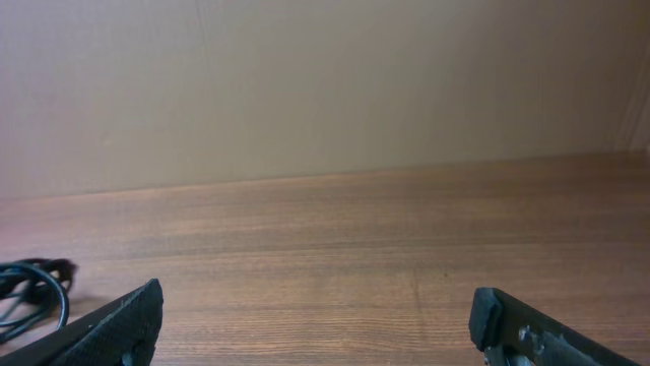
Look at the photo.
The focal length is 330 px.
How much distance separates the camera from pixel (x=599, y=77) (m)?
roughly 0.536 meters

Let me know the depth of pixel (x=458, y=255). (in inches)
roughly 15.2 inches

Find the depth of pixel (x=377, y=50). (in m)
roughly 0.533 meters

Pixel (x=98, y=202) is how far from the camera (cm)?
roughly 63.2 centimeters

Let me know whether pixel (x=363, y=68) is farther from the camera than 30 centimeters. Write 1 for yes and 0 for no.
1

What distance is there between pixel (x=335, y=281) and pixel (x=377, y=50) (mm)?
roughly 371 millimeters

